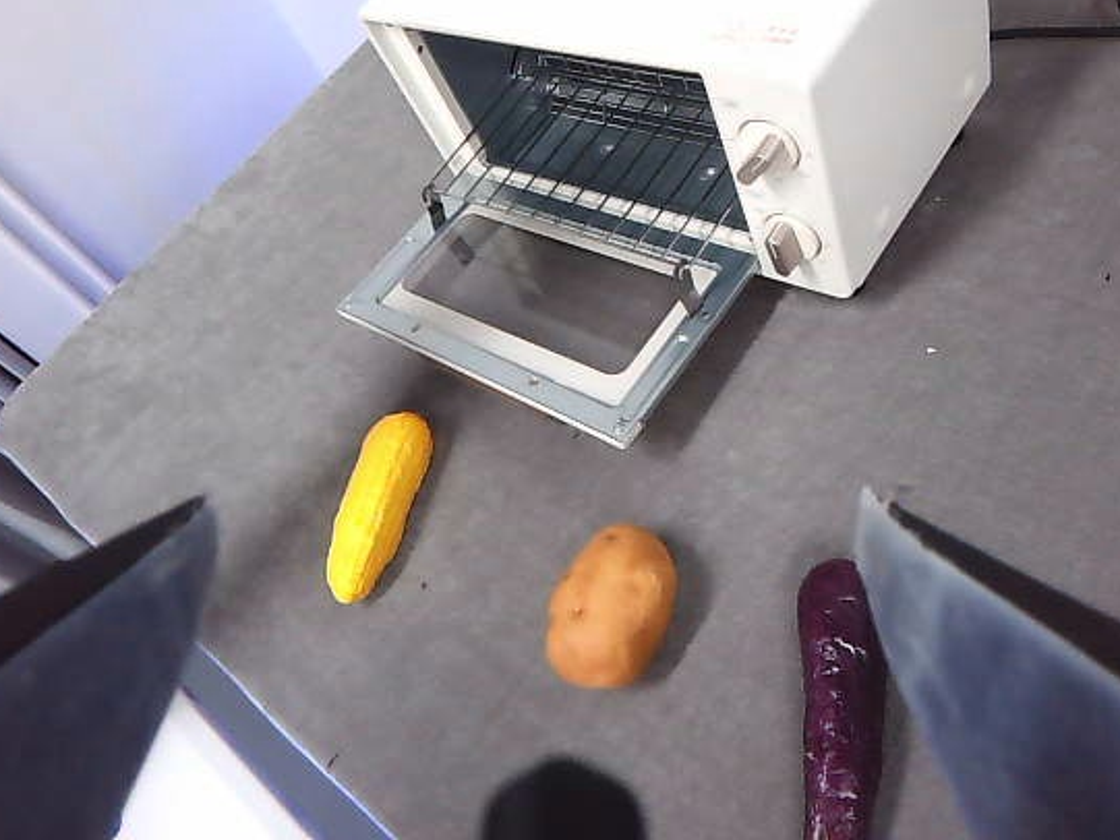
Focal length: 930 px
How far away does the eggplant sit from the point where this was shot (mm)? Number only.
443

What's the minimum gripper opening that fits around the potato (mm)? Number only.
66

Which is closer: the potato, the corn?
potato

